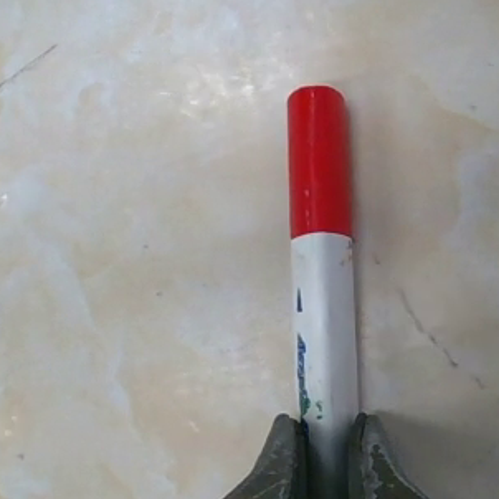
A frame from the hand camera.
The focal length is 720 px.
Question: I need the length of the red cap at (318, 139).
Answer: 30 mm

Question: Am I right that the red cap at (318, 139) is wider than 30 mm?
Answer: no

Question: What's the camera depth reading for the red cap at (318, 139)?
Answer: 145 mm

